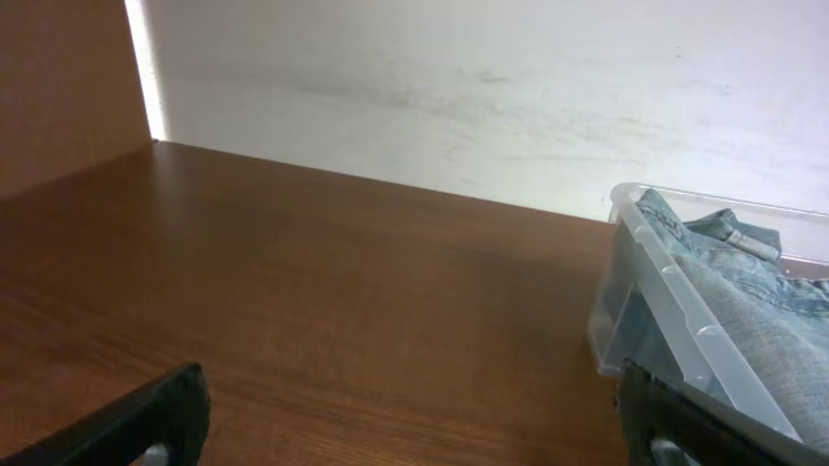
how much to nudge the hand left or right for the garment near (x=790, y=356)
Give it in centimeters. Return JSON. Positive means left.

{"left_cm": -17.5}

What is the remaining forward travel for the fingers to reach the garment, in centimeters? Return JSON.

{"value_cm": 7.8}

